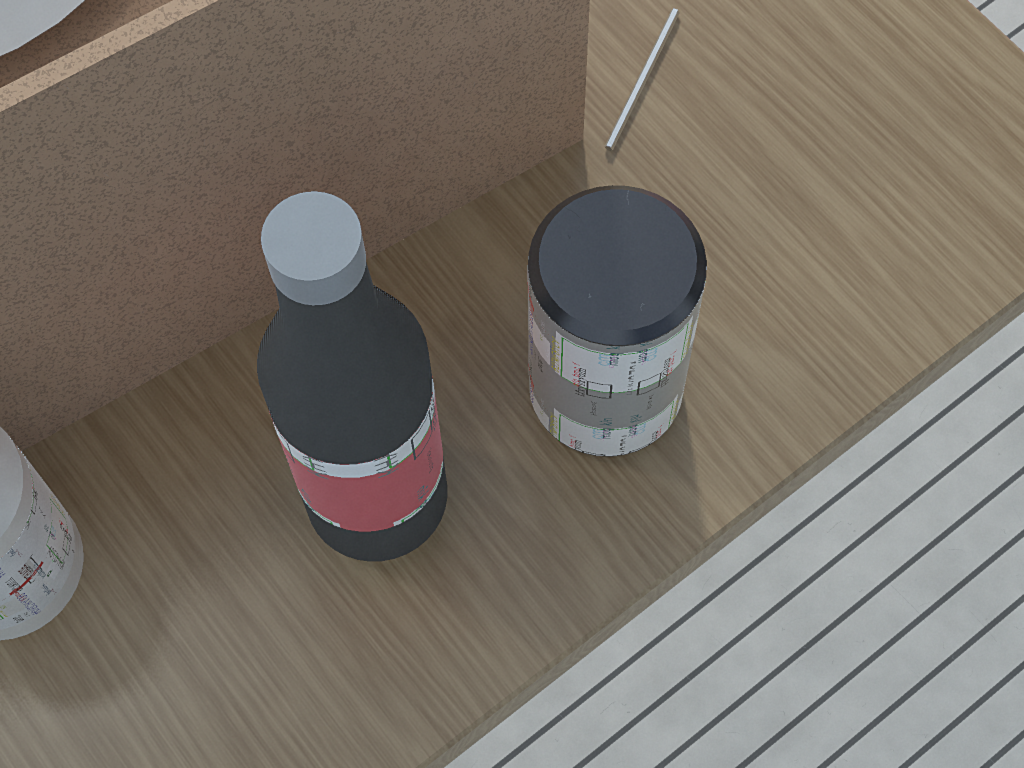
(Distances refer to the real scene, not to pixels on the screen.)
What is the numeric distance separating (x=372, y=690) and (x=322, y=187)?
0.203 m

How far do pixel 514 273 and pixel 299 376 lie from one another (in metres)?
0.215

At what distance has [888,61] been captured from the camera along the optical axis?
816 millimetres

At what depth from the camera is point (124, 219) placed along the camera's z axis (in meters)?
0.644

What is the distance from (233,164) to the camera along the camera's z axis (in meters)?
0.655

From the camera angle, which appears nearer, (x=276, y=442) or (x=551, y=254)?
(x=551, y=254)

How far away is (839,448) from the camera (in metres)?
0.754

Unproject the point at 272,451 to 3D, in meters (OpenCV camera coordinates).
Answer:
(-0.102, 0.029, 0.744)

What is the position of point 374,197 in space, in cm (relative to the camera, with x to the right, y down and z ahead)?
(-5.8, -7.9, 73.7)

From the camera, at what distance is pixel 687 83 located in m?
0.813

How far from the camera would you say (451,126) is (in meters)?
0.724

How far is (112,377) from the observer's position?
0.737 metres

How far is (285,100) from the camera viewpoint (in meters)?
0.640

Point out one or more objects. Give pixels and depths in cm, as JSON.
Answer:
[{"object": "bottle", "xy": [349, 386], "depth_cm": 57.8}]

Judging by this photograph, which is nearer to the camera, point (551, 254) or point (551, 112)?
point (551, 254)

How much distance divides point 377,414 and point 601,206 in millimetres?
124

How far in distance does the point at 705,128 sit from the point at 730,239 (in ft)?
0.191
